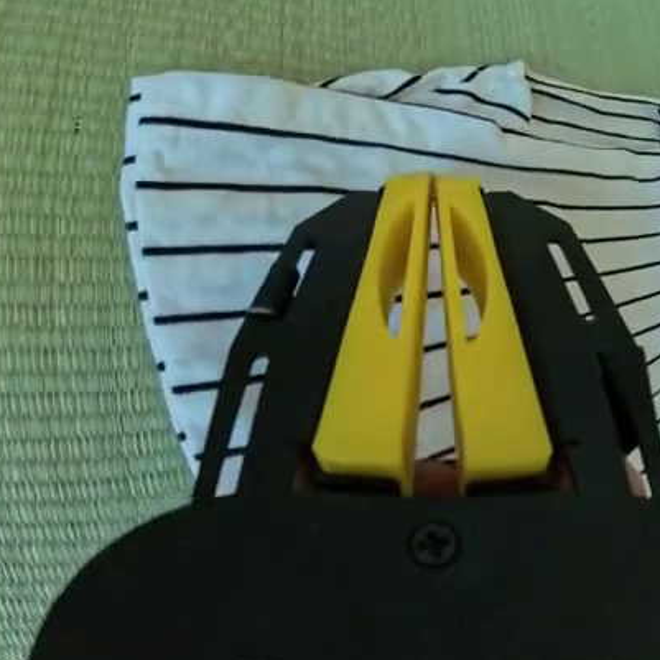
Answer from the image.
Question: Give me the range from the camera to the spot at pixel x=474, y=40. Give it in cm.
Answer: 32.5cm

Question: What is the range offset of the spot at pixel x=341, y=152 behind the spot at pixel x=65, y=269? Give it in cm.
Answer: 3.5cm

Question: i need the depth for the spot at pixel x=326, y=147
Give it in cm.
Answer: 25.7cm

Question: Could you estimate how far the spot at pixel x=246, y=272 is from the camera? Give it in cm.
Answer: 25.0cm

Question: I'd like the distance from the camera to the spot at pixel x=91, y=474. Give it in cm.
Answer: 23.0cm

